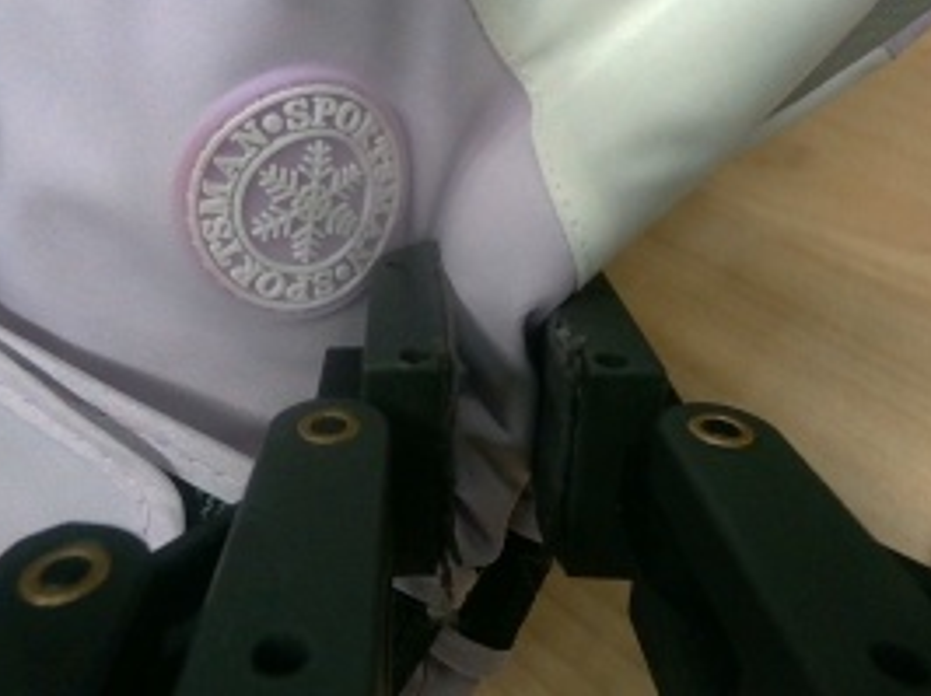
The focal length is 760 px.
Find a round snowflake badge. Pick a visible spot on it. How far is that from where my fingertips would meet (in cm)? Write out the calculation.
Where the fingertips would meet: at (465, 320), depth: about 11.2 cm
Round snowflake badge: at (299, 201), depth: about 9.0 cm
Forward = object depth - fingertip depth = 9.0 - 11.2 = -2.2 cm
Right of the fingertips: about -2.1 cm
Down from the fingertips: about -1.5 cm
Total distance = sqrt(forward^2 + right^2 + down^2) = sqrt((-2.2)^2 + (-2.1)^2 + (-1.5)^2) = 3.4 cm
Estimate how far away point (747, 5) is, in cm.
8.2
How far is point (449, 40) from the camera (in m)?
0.09
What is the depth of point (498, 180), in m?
0.09
